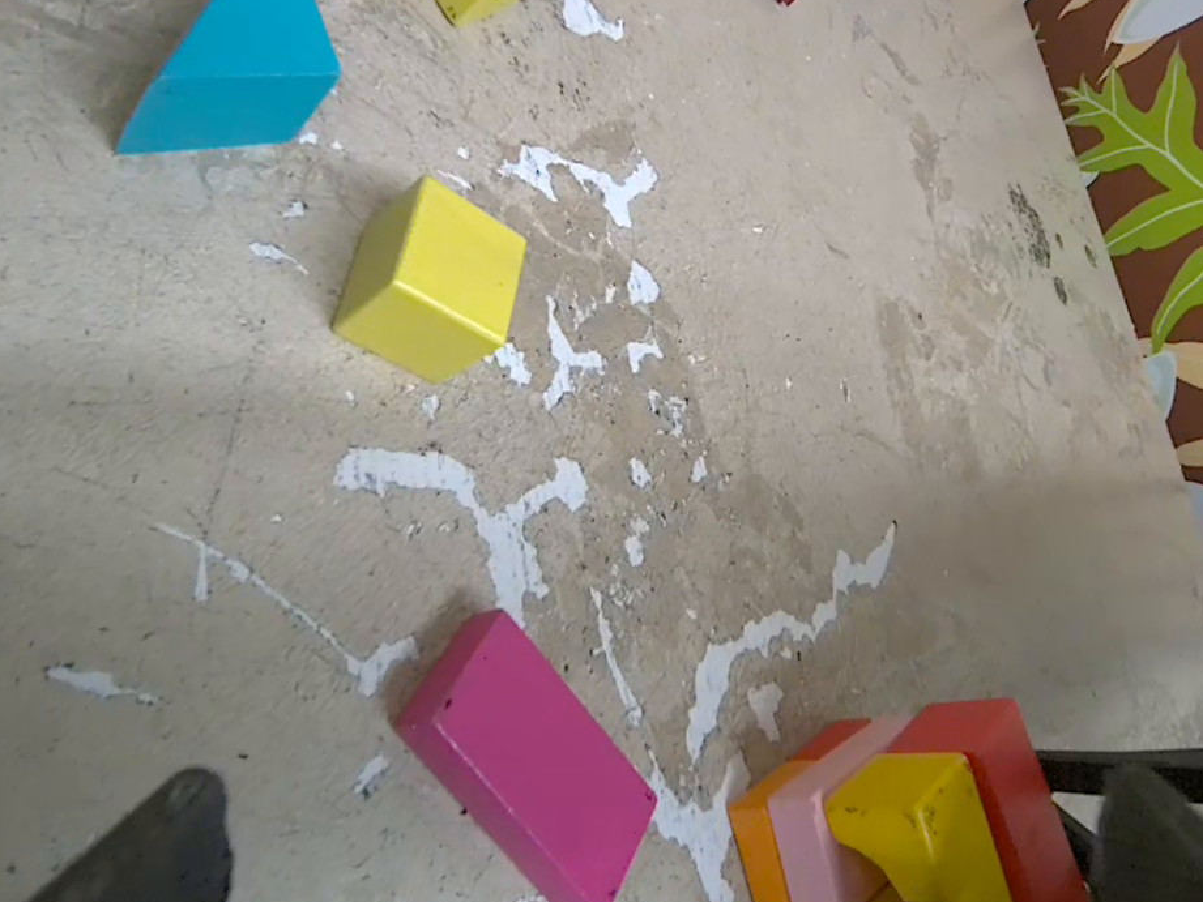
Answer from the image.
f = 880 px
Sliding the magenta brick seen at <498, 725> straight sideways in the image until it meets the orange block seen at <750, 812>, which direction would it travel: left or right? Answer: Right
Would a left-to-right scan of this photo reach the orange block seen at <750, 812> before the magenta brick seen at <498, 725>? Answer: No
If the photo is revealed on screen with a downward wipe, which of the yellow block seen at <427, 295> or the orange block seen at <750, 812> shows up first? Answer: The yellow block
